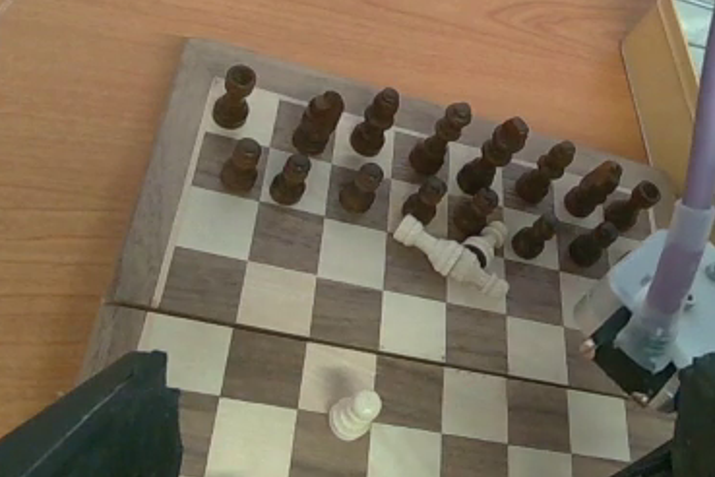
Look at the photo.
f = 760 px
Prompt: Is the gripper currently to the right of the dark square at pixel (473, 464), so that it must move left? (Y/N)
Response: N.

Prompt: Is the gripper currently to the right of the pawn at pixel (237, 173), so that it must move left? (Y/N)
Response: Y.

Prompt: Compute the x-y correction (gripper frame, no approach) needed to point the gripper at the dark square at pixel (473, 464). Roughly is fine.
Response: 0.02 metres right, 0.18 metres down.

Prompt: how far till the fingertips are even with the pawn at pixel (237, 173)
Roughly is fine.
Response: 0.22 metres.

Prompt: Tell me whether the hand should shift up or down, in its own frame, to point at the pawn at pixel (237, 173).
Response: Down.

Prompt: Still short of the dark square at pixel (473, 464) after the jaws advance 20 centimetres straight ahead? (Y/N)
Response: N.

